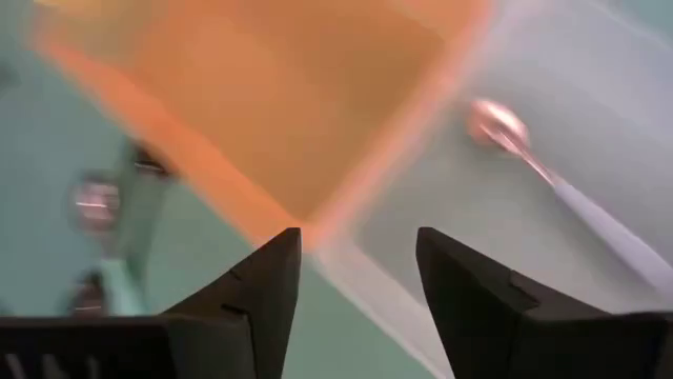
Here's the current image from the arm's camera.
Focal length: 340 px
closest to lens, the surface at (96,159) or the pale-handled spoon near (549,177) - The pale-handled spoon near (549,177).
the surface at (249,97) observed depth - 274 mm.
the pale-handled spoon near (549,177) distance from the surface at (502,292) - 185 mm.
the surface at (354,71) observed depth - 254 mm.
